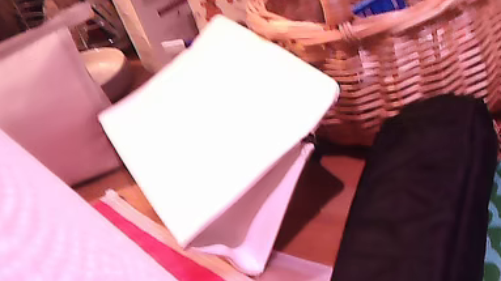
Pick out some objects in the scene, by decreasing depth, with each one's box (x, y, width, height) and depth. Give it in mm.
- white bowl: [80, 47, 52, 55], 718 mm
- white pouch: [99, 17, 240, 257], 425 mm

